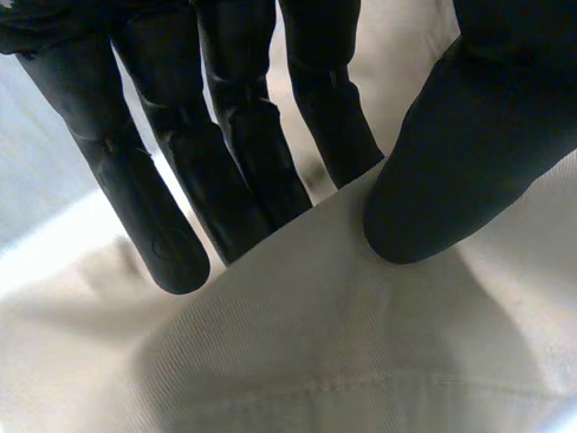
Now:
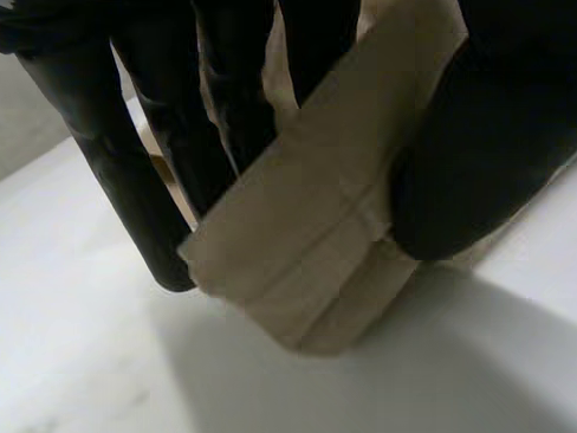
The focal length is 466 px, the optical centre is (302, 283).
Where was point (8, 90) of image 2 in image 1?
out of view
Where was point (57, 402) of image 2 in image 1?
out of view
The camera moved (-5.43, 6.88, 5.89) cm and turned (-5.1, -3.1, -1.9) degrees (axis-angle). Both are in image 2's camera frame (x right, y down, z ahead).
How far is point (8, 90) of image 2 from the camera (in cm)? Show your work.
Same point in image 1: out of view, so can't triangulate
Depth ≈ 58.4 cm
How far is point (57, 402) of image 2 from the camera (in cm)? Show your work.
Same point in image 1: out of view, so can't triangulate
Depth ≈ 17.5 cm
